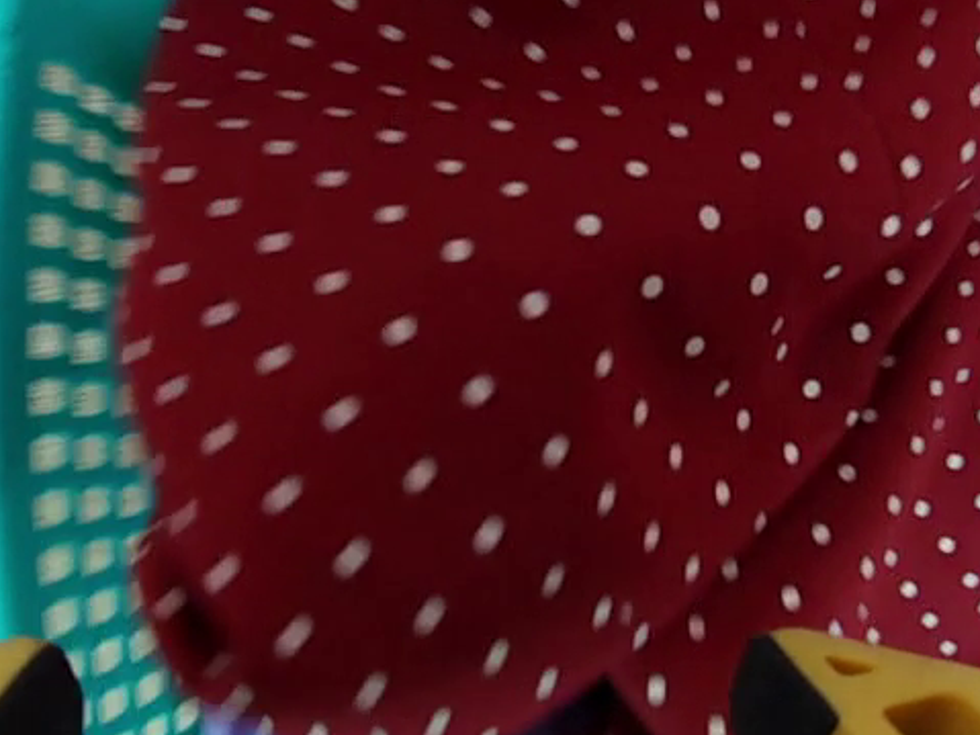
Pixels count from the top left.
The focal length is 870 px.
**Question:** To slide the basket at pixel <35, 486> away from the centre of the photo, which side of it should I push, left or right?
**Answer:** Right

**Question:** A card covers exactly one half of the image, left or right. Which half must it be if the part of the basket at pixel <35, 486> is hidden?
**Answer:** Left

